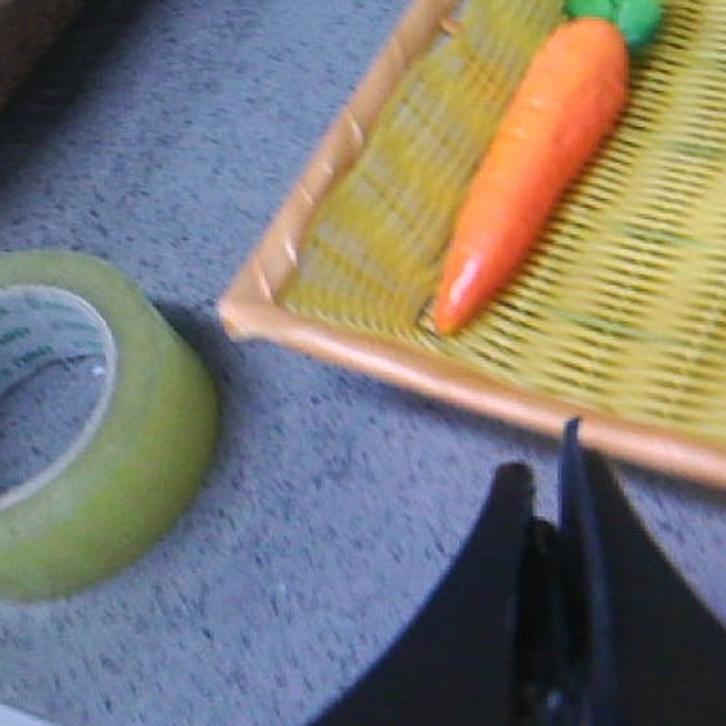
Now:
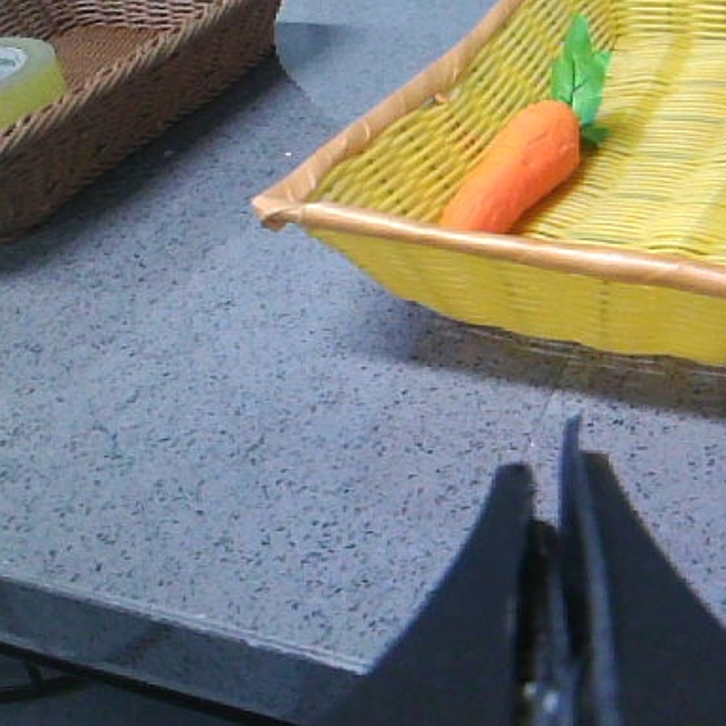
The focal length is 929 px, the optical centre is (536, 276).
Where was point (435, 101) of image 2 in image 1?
[442, 32]
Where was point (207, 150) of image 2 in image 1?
[160, 20]
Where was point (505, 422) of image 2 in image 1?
hidden
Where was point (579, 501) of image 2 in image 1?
on the gripper
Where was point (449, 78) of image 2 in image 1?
out of view
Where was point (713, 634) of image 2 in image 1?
on the gripper
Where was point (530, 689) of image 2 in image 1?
on the gripper
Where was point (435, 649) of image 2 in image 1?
on the gripper
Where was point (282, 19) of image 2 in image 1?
out of view
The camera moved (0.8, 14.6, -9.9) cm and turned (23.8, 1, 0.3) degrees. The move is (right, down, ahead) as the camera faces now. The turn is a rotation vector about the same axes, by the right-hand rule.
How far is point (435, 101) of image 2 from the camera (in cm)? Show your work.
Same point in image 1: (442, 32)
Lens distortion: small
Corrected for the turn = (442, 32) rotated by (-23.8, -1, -0.3) degrees = (427, 425)
Disparity in y = 425 - 101 = 324 px
Pixels from centre = 425 - 276 = 149 px
Depth = (focal length * move down - pixels from centre * move ahead) / disparity = (929 * 14.6 - 149 * (-9.9)) / 324 = (13563.4 - (-1475.1)) / 324 = 15038.5 / 324 = 46.4 cm
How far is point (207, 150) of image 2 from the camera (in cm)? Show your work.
Same point in image 1: (160, 20)
Lens distortion: small
Corrected for the turn = (160, 20) rotated by (-23.8, -1, -0.3) degrees = (150, 415)
Disparity in y = 415 - 150 = 265 px
Pixels from centre = 415 - 276 = 139 px
Depth = (focal length * move down - pixels from centre * move ahead) / disparity = (929 * 14.6 - 139 * (-9.9)) / 265 = (13563.4 - (-1376.1)) / 265 = 14939.5 / 265 = 56.4 cm
